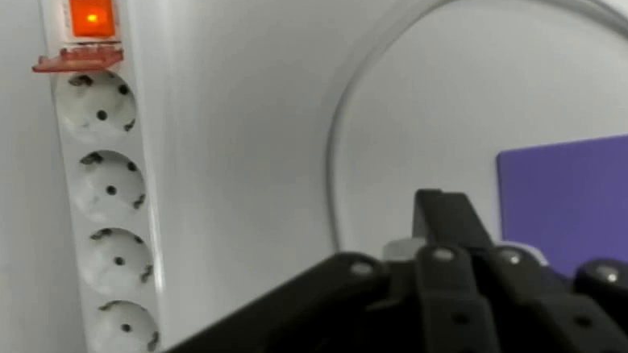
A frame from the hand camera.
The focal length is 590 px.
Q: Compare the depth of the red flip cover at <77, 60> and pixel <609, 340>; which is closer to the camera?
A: Pretty sure it's pixel <609, 340>.
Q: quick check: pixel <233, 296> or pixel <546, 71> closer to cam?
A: Pixel <546, 71>.
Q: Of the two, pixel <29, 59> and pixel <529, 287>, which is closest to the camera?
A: Pixel <529, 287>, by the look of it.
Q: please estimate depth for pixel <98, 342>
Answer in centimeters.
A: The depth is 34.1cm.
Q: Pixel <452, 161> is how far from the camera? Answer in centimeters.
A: Close to 33.1cm.
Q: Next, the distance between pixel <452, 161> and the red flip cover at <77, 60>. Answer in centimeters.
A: I'd say 20.2cm.
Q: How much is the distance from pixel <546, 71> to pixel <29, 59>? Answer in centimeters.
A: Around 28.8cm, point to point.
